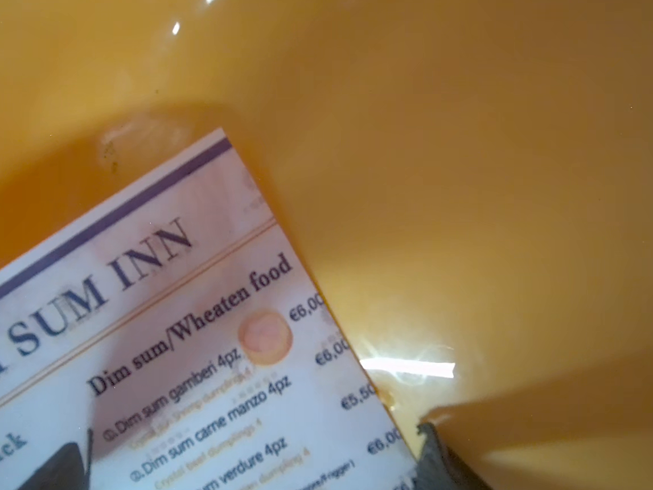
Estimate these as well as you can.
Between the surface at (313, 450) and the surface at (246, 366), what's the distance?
2.7 centimetres

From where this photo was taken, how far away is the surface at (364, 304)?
9.8 centimetres

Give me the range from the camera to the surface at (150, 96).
9.3 centimetres

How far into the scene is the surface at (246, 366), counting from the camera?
9.6 centimetres

